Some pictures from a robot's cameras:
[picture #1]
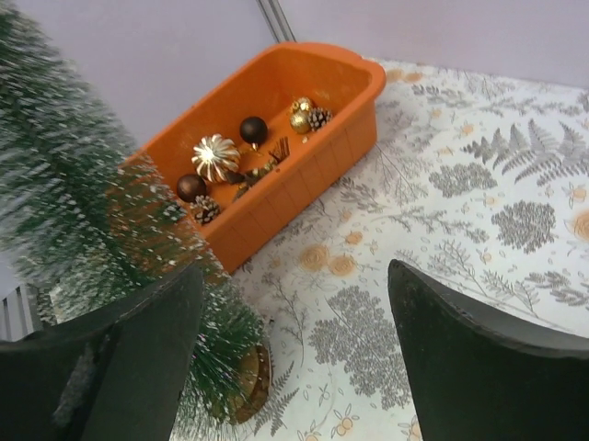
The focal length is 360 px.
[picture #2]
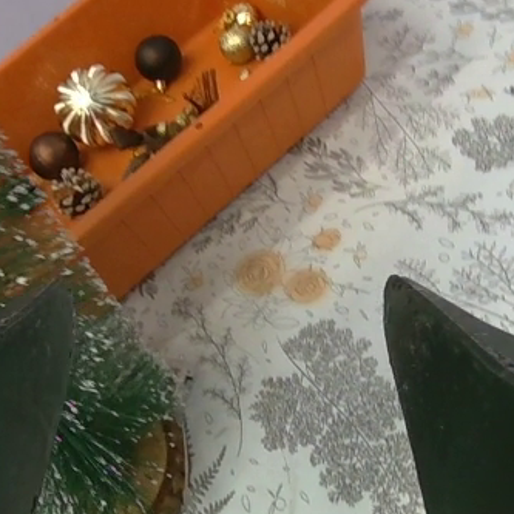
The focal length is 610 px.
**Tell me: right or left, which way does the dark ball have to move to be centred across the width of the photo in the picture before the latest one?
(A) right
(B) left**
(A) right

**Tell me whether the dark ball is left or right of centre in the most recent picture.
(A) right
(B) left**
(B) left

